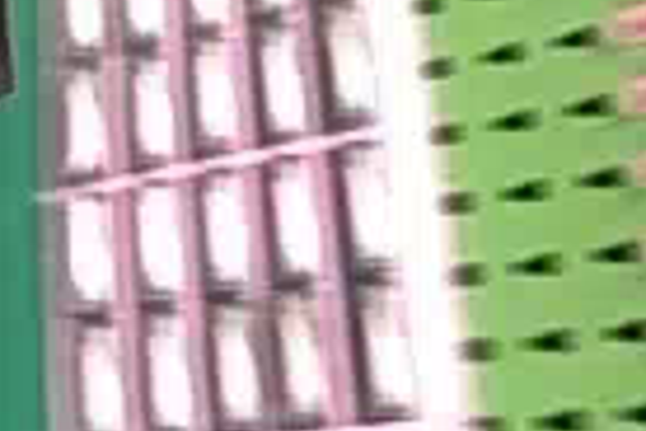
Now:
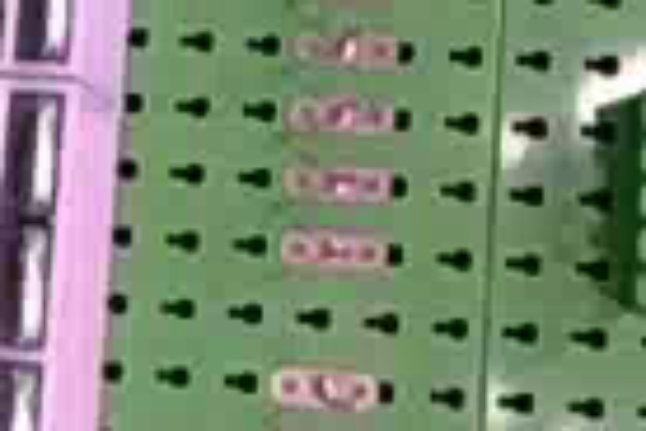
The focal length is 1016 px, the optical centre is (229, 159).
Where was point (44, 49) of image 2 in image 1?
[380, 407]
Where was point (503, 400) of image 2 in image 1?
out of view
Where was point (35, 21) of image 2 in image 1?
[363, 375]
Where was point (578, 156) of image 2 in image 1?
out of view
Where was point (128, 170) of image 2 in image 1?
out of view
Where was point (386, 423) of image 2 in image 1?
out of view
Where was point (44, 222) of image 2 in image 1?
out of view
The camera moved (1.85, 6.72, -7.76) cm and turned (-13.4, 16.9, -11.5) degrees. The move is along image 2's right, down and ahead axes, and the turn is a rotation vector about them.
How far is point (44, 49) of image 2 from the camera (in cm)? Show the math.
Same point in image 1: (380, 407)
Lens distortion: small
Corrected for the turn = (380, 407) rotated by (13.4, -16.9, 11.5) degrees = (51, 160)
Parallax in y = 160 - 49 = 111 px
Pixels from centre = 160 - 159 = 1 px
Depth = (focal length × move down - pixels from centre × move ahead) / parallax = (1016 × 6.72 - 1 × (-7.76)) / 111 = (6827.52 - (-7.76)) / 111 = 6835.28 / 111 = 61.6 cm
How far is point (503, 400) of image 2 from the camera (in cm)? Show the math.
Same point in image 1: out of view, so can't triangulate
Depth ≈ 72.8 cm
